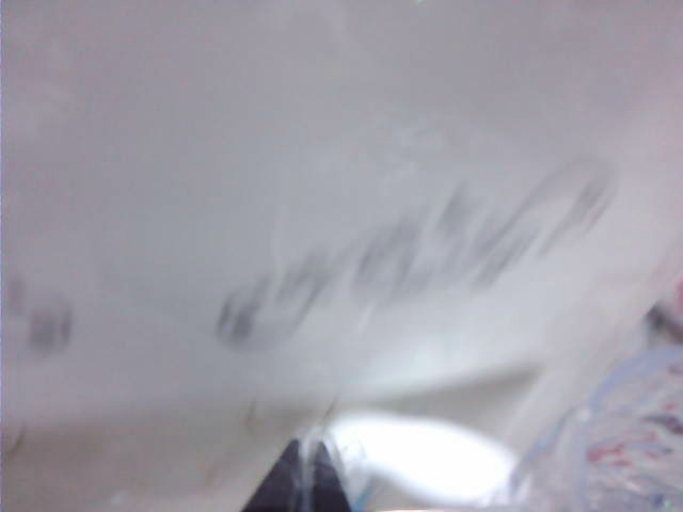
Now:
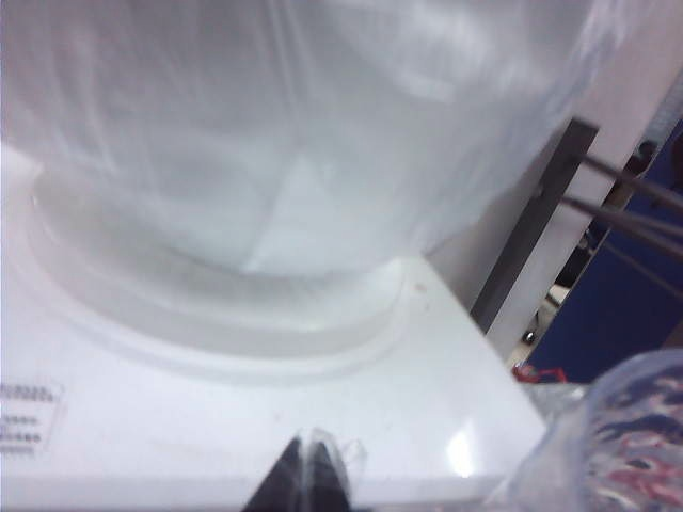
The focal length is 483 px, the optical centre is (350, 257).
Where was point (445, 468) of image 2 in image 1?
out of view
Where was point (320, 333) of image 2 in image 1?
out of view
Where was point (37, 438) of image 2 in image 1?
out of view
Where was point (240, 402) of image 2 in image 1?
out of view
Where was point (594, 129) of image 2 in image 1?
out of view
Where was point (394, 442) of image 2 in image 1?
out of view
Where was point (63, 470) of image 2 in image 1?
out of view
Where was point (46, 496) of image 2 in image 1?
out of view
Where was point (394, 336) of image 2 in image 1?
out of view
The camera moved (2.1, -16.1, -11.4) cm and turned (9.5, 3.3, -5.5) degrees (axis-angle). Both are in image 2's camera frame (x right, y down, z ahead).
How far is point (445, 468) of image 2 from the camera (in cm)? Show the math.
Match in image 1: out of view, so can't triangulate
Depth by eye ≈ 20.0 cm
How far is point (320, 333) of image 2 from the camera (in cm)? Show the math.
Match in image 1: out of view, so can't triangulate
Depth by eye ≈ 21.9 cm
